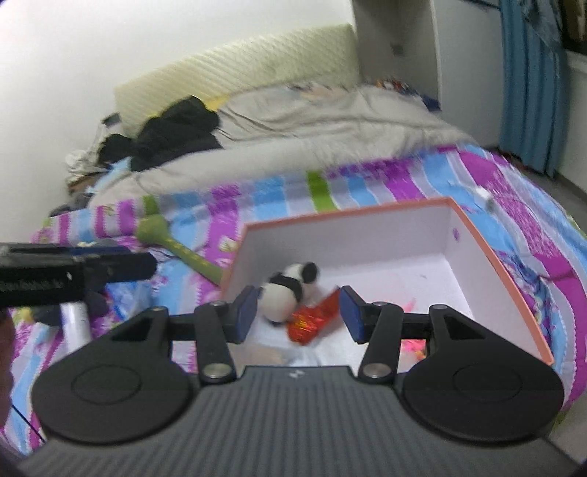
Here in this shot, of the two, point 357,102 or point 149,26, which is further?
point 149,26

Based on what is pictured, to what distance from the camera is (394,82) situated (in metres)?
1.761

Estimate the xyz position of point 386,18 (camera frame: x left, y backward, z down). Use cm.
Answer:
(-68.0, -153.2, -159.5)

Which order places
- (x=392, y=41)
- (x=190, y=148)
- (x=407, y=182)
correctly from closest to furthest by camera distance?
(x=407, y=182), (x=190, y=148), (x=392, y=41)

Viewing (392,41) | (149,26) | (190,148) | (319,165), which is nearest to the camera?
(319,165)

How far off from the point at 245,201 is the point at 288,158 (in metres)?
0.164

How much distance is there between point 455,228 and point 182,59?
6.538ft

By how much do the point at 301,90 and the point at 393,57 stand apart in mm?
1141

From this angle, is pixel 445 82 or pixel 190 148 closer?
pixel 190 148

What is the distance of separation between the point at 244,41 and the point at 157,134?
1.065m

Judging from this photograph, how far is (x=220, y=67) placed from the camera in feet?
5.316

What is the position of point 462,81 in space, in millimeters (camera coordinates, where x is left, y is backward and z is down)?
(-1171, -1456, -1037)

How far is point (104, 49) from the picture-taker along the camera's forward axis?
4.475 feet

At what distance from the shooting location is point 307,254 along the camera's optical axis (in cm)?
45.7

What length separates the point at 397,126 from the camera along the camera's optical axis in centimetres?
77.5

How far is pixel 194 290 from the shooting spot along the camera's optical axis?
48.7cm

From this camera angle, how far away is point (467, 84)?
1.471 m

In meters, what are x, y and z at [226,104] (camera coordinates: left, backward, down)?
(0.319, -1.112, -0.561)

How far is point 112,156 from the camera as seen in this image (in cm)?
155.2

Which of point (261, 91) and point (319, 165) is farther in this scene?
point (261, 91)

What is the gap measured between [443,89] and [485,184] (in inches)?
53.64

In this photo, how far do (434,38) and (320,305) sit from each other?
184.3 centimetres

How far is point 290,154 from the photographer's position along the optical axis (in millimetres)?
723
